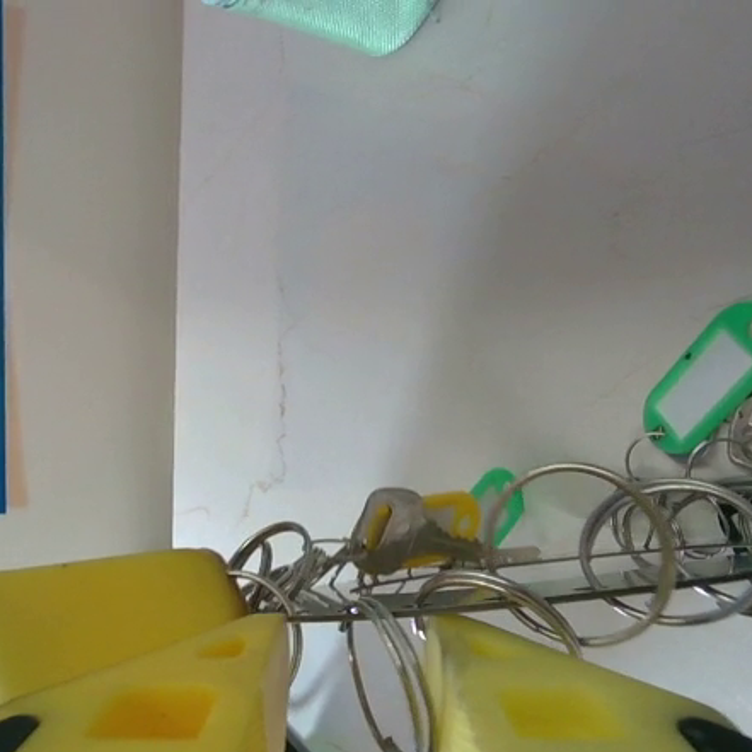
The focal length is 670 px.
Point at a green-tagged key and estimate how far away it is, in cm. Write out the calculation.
Pixel: (718, 379)
Endpoints: (687, 348), (743, 404)
Apparent size = √((743 - 687)² + (404 - 348)²) = 79 px
True size ≈ 2.1 cm
Distance from the camera = focal length · true size / apparent size = 670 · 2.1 / 79 = 17.8 cm
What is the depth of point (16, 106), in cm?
52.4
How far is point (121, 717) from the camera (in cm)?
6.9
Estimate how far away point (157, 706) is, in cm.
7.2
